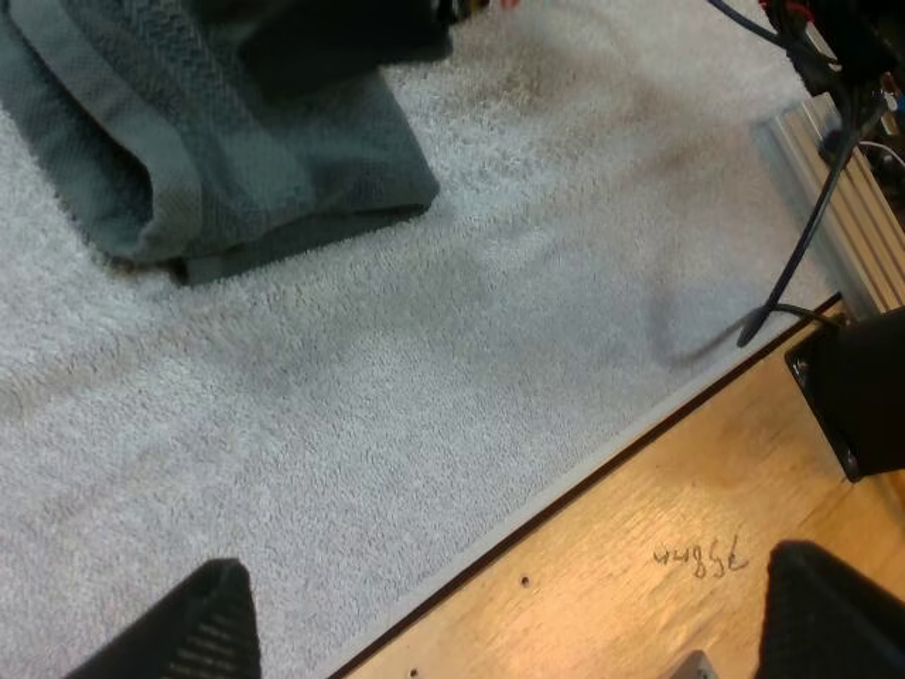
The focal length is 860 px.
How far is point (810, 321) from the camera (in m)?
0.578
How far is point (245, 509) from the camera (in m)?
0.337
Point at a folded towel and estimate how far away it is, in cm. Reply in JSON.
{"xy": [214, 142], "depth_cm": 33.4}
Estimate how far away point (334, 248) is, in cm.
39.0
